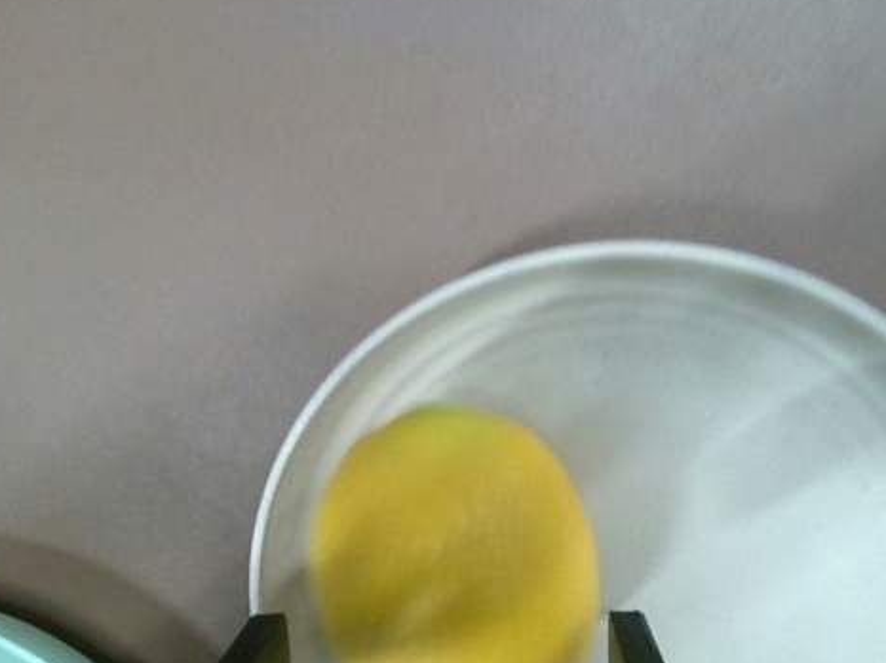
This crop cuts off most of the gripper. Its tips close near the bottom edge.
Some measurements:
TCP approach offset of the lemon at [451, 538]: 0.023 meters
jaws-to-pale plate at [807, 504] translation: right by 0.093 meters, then up by 0.021 meters, then forward by 0.031 meters
